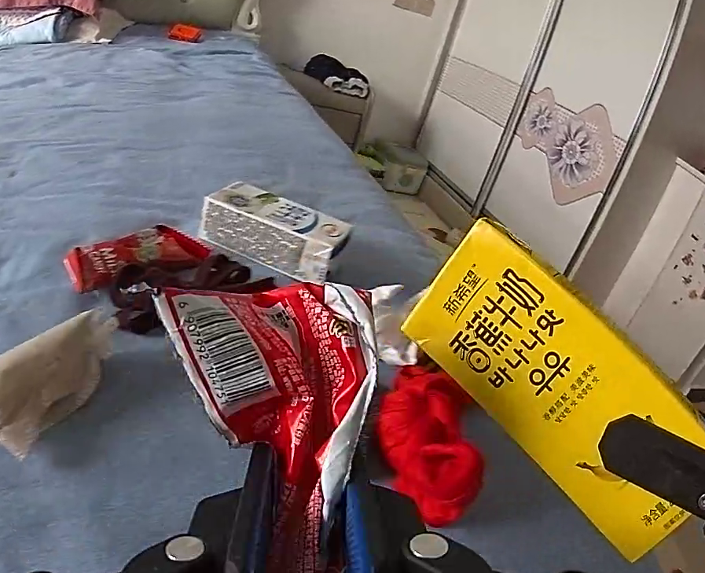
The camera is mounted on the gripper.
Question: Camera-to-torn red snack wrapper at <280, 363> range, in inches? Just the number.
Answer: 4.3

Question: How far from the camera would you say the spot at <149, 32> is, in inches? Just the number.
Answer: 56.7

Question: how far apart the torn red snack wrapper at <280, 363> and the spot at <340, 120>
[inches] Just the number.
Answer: 72.8

